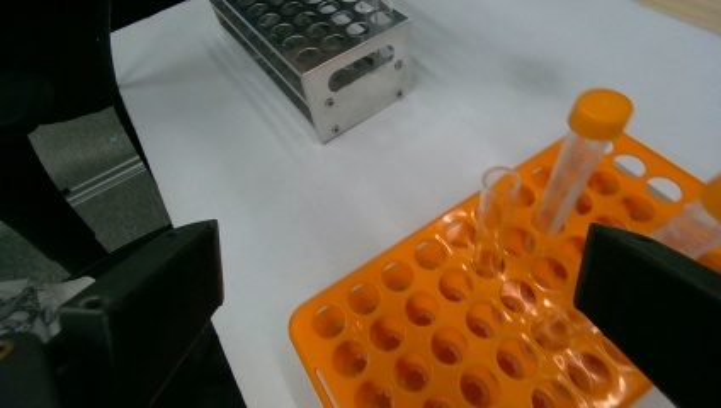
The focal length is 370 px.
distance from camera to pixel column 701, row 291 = 6.2 cm
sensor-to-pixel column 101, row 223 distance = 117.3 cm
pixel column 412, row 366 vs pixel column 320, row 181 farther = Pixel column 320, row 181
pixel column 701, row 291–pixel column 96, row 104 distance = 153.6 cm
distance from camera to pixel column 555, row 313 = 18.4 cm
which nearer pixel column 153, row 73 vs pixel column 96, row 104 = Pixel column 153, row 73
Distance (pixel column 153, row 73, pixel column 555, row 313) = 46.2 cm
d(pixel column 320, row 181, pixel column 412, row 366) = 17.2 cm
